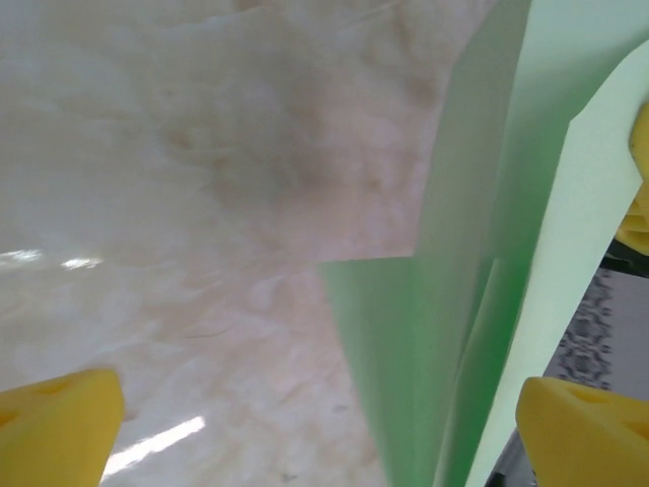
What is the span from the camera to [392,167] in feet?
0.988

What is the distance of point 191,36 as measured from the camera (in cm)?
16.9

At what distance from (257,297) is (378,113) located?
0.165m

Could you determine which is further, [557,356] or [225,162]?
[557,356]

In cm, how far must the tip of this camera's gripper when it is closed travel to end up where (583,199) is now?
8.3

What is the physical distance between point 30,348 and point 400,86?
285mm

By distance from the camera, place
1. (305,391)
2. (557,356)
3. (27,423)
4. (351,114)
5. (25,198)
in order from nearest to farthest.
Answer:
(27,423) < (25,198) < (305,391) < (351,114) < (557,356)

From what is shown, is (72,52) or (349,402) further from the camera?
(349,402)

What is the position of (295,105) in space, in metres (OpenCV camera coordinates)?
(-0.012, -0.078, 0.220)

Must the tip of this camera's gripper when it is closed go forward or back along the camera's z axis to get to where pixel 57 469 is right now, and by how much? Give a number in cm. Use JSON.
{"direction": "back", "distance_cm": 2.1}

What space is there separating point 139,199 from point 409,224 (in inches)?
8.71

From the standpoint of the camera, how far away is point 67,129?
0.134 meters

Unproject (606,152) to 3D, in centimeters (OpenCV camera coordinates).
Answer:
(7.5, -2.4, 10.3)

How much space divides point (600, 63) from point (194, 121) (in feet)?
0.472

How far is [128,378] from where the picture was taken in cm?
15.2

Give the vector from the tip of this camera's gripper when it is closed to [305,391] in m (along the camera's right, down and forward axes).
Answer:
(-0.008, 0.049, 0.136)

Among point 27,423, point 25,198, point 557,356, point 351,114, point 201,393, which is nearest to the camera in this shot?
point 27,423

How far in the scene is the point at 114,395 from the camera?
91 mm

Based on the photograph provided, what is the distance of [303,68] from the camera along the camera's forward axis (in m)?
0.223

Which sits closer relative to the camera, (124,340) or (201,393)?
(124,340)

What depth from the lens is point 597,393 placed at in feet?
0.263

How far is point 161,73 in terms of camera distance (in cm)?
15.9

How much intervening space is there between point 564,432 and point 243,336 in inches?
5.71

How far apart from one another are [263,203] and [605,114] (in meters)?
0.145

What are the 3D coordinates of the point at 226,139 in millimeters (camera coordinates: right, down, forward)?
(-42, -50, 184)

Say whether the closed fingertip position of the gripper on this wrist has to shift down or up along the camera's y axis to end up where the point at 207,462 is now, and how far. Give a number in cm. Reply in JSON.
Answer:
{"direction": "down", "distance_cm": 6.3}

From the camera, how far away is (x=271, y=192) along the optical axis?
8.13 inches
